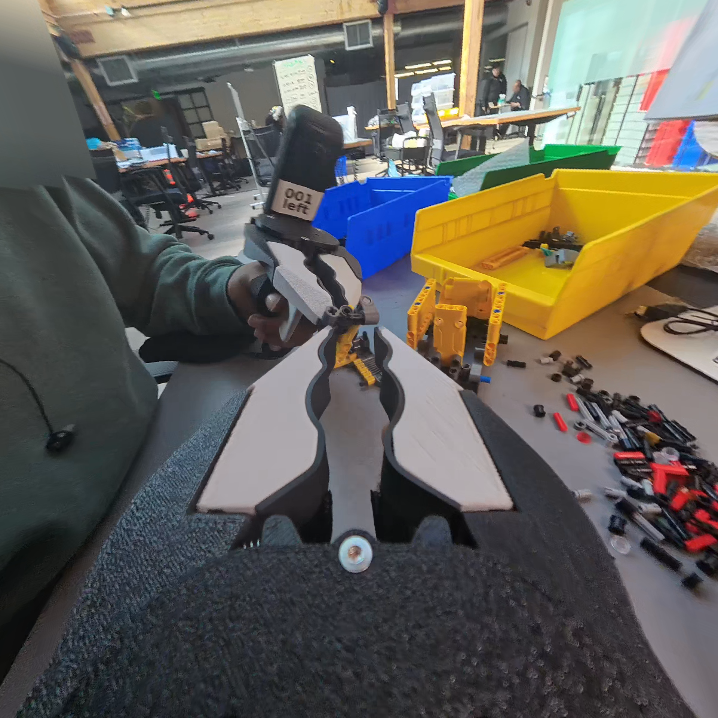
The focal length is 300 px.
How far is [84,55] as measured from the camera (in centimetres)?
479.8

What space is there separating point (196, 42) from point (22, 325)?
746.8cm

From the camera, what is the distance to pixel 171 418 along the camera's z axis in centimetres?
29.0

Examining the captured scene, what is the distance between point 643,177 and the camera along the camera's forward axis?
39.3 centimetres

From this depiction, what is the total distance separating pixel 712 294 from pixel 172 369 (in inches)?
24.72

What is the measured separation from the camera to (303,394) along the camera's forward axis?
0.304ft

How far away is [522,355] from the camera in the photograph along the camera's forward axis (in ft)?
0.973

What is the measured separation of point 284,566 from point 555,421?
9.68 inches

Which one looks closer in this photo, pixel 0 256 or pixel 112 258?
pixel 0 256

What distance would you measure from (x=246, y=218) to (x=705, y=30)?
4500mm

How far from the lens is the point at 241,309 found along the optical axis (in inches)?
13.02

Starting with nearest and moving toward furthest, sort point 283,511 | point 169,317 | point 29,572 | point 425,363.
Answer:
1. point 283,511
2. point 425,363
3. point 29,572
4. point 169,317

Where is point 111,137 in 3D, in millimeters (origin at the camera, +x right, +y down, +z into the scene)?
(-4073, -3648, 4960)

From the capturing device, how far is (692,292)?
343 millimetres

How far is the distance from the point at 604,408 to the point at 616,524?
0.306 ft

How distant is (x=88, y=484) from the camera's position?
0.205 metres

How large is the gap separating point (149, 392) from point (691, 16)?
5.593 metres

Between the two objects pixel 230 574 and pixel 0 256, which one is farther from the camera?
pixel 0 256

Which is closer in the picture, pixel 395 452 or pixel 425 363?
pixel 395 452

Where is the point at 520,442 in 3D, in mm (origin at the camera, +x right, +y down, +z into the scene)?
(41, 21, 77)

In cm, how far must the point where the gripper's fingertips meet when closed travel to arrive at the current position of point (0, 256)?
26.0

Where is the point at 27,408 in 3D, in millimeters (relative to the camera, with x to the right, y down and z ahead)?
(-212, 32, 193)

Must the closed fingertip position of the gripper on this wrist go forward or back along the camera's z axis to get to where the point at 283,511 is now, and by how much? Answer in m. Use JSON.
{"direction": "back", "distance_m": 0.087}

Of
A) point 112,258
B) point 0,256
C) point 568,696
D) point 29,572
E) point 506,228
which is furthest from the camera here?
point 506,228

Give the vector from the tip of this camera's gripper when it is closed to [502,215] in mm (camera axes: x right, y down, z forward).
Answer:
(218, -203, 304)

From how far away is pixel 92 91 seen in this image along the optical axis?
4910 millimetres

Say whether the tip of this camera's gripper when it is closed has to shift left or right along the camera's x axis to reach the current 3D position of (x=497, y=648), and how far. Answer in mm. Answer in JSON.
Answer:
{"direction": "right", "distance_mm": 19}
